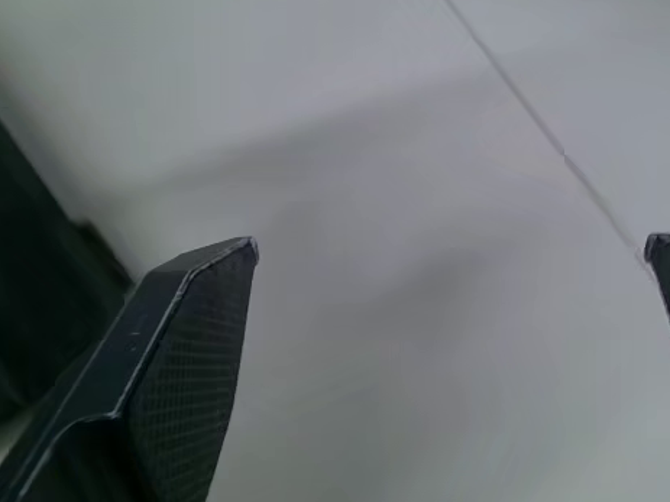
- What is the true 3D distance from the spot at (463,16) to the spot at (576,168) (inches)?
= 4.2
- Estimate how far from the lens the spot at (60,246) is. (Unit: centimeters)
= 18.6
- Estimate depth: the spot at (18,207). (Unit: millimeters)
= 187
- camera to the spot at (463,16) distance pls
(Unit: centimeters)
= 31.3
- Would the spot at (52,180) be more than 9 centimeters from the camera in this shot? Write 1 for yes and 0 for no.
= 1
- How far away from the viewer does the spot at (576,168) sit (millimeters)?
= 292
